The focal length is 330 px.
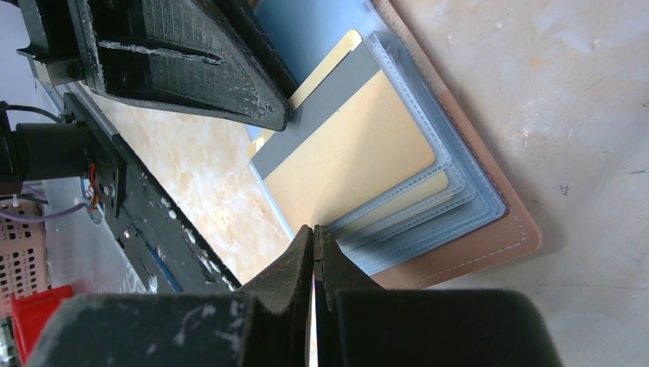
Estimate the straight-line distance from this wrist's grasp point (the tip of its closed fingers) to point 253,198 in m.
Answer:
0.069

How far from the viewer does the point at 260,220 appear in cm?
20.2

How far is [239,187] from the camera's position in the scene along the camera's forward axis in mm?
213

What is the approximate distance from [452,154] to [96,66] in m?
0.143

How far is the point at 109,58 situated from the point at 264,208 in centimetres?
10.6

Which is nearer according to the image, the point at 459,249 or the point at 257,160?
the point at 459,249

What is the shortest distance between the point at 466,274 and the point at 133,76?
15.9 centimetres

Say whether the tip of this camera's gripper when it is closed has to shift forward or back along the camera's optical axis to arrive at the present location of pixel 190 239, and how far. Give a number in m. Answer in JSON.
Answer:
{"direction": "forward", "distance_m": 0.118}

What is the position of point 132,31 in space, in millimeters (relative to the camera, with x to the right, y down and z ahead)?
(-80, -64, 135)

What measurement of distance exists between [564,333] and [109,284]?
0.495 m

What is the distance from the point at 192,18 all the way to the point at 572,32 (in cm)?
12.5

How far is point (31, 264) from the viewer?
692 mm

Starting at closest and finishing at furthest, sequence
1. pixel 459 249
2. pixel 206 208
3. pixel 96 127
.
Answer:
pixel 459 249 → pixel 206 208 → pixel 96 127

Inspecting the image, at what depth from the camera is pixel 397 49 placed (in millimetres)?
115

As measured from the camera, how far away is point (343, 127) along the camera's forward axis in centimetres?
12.6

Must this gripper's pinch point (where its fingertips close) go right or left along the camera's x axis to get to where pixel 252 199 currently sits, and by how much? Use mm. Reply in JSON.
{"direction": "left", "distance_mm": 41}

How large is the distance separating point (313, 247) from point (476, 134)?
68mm

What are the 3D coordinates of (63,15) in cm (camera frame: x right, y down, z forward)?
(-10.4, -6.8, 13.0)

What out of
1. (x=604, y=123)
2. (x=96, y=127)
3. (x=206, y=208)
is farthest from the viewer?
(x=96, y=127)

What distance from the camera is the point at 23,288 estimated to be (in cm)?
70.5

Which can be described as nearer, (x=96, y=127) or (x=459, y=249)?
(x=459, y=249)

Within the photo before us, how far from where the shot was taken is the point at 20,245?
665mm

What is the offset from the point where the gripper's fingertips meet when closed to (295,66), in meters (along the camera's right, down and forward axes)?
(-0.010, -0.075, 0.003)

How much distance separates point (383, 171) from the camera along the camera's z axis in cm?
12.0

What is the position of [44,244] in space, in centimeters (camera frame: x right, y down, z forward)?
(-59.5, 12.4, 69.4)

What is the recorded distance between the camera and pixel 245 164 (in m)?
0.204

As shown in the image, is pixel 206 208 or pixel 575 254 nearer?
pixel 575 254
